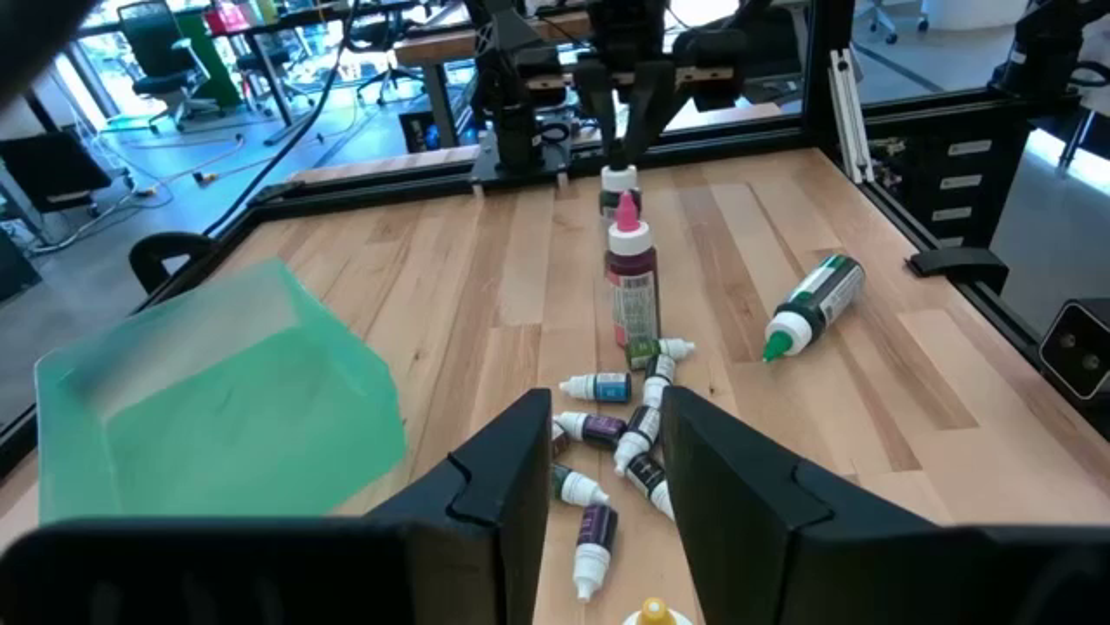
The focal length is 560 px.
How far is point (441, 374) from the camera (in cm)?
43.6
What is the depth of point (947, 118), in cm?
64.2
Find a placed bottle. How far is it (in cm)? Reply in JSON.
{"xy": [829, 287], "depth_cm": 39.3}
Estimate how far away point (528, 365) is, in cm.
42.8
